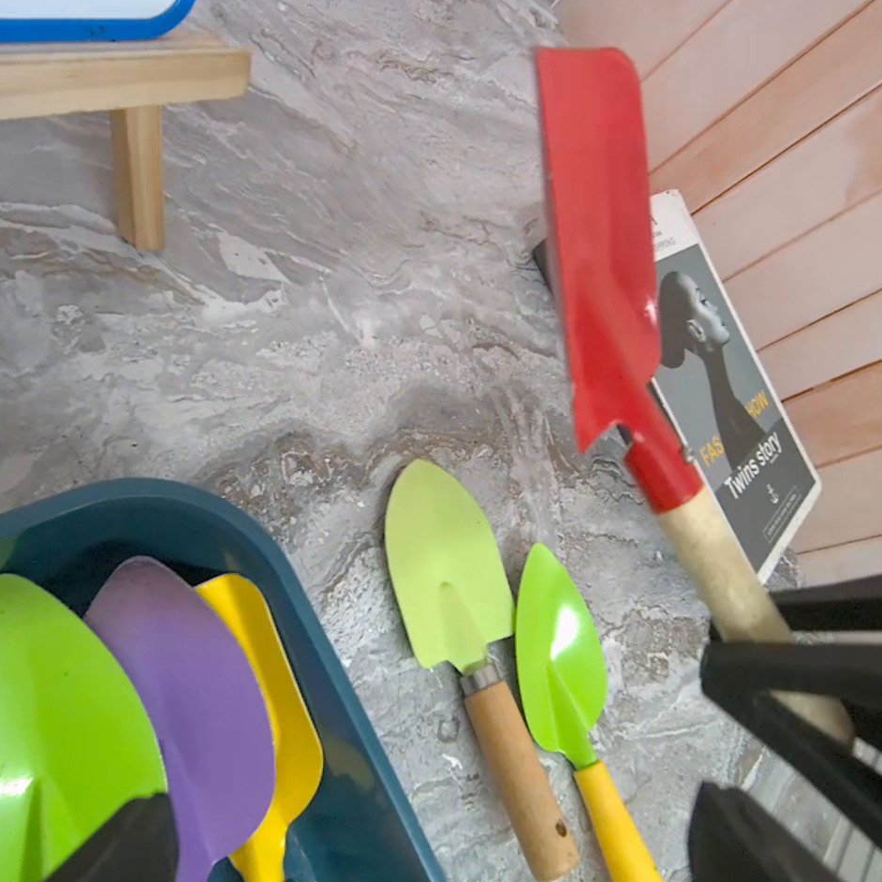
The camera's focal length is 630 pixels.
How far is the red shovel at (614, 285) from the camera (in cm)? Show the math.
True span ≈ 14.3 cm
Edge pixels: (549, 49), (698, 590)
Span in pixels = √((698 − 549)² + (590 − 49)²) = 561 px
Depth = focal length × true span / span in pixels = 630 × 14.3 / 561 = 16.1 cm
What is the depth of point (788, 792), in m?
0.462
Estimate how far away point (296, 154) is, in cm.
34.5
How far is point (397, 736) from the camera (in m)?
0.287
